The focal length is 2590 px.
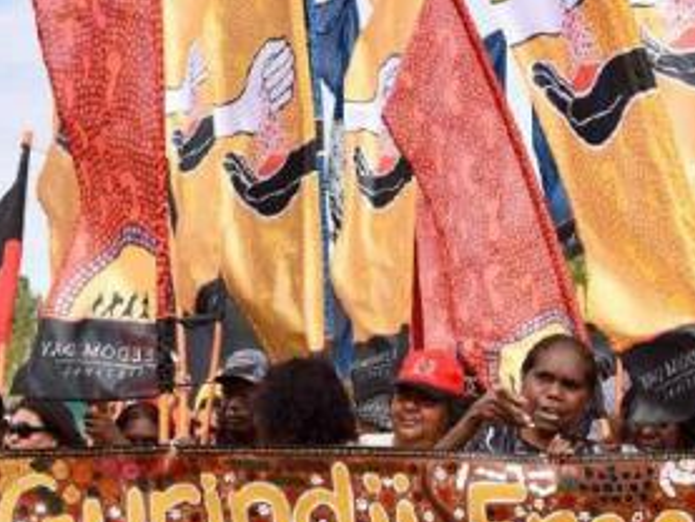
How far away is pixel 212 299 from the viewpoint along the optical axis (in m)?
12.1

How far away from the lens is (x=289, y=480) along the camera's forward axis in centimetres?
548

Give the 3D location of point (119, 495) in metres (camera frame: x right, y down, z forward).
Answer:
(-0.48, 0.49, 5.47)

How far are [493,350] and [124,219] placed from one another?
1629mm

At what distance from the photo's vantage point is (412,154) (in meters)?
9.15

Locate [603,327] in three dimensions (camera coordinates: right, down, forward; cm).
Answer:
(78, 20, 789)

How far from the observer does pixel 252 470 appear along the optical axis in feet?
18.0

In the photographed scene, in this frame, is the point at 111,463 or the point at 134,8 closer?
the point at 111,463

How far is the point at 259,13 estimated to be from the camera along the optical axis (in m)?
12.2

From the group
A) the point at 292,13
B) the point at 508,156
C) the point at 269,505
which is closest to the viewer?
the point at 269,505

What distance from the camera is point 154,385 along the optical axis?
23.4 ft

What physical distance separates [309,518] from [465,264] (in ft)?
10.7

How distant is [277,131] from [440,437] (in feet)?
11.5

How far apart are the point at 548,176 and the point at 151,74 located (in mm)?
7751

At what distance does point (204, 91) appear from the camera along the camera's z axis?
13486 millimetres

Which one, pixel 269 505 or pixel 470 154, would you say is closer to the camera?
pixel 269 505

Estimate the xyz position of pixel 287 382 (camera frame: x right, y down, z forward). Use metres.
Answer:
(-0.17, 0.34, 7.15)

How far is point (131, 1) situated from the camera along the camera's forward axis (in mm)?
7311

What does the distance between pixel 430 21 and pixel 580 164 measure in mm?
1249

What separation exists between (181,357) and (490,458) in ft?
15.2

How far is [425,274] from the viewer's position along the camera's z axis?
12.0 m

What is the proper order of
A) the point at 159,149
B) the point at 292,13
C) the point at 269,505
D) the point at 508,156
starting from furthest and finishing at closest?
the point at 292,13
the point at 508,156
the point at 159,149
the point at 269,505

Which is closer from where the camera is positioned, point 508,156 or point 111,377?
point 111,377
